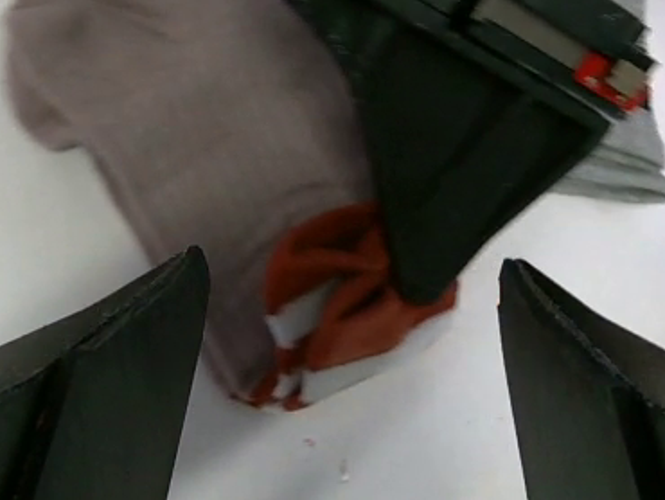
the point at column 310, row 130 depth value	217 mm
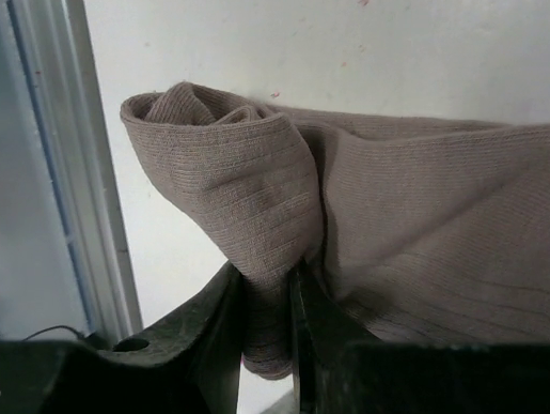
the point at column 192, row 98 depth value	129 mm
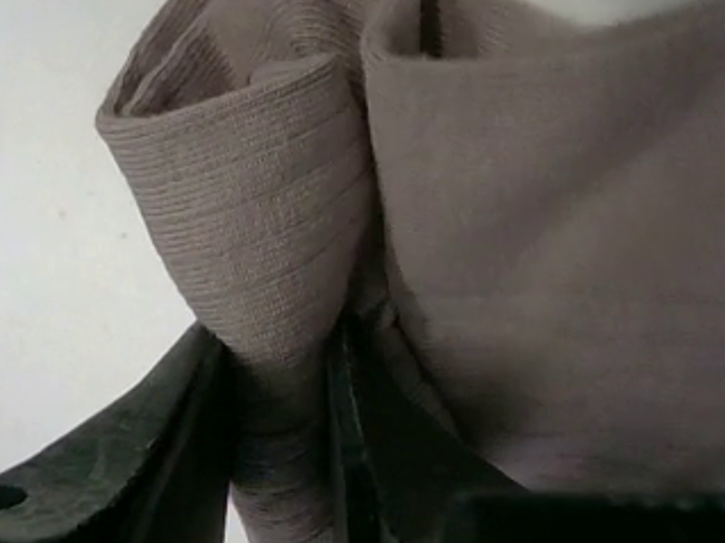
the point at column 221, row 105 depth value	114 mm
